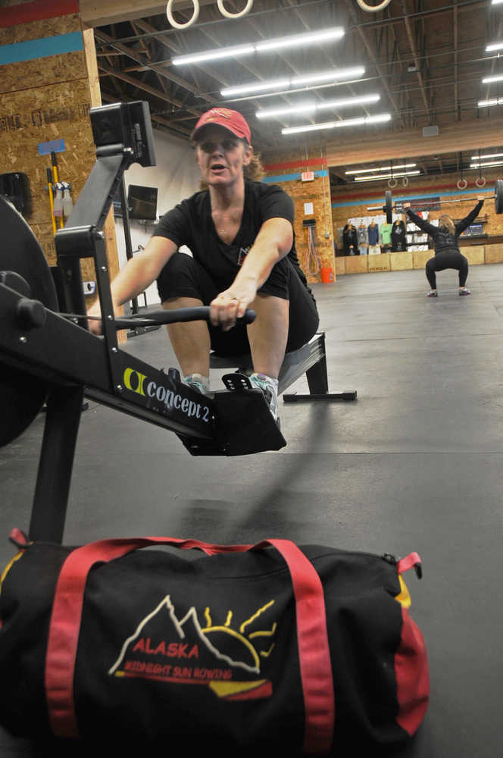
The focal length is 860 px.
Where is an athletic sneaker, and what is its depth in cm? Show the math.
Pixel: (267, 390)
Endpoints: (258, 374), (277, 419)
Span in pixels = √((277 - 258)² + (419 - 374)²) = 49 px
Actual span ≈ 16.8 cm
Distance = focal length · actual span / span in pixels = 860 · 16.8 / 49 = 294.9 cm
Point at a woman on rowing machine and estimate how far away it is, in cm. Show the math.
Pixel: (228, 262)
Endpoints: (214, 110), (276, 417)
Span in pixels = √((276 - 214)² + (417 - 110)²) = 313 px
Actual span ≈ 111.2 cm
Distance = focal length · actual span / span in pixels = 860 · 111.2 / 313 = 305.5 cm
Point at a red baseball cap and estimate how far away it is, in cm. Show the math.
Pixel: (225, 122)
Endpoints: (199, 119), (249, 127)
Span in pixels = √((249 - 199)² + (127 - 119)²) = 51 px
Actual span ≈ 17.6 cm
Distance = focal length · actual span / span in pixels = 860 · 17.6 / 51 = 296.8 cm
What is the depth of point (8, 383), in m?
2.246
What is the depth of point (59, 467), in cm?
218.4
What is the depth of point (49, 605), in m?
1.887
